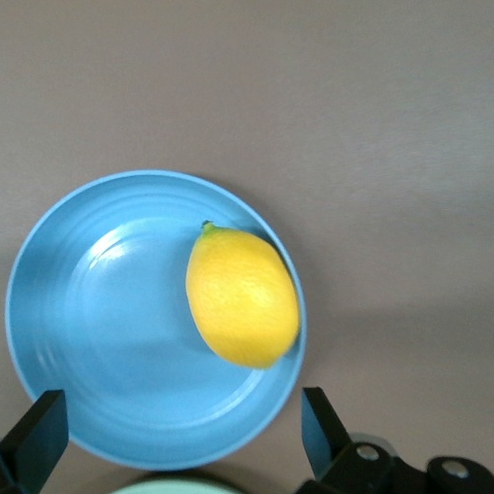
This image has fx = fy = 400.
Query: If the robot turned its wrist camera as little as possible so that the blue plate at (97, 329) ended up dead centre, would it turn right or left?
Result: Left
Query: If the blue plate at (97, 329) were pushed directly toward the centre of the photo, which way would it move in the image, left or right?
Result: Right
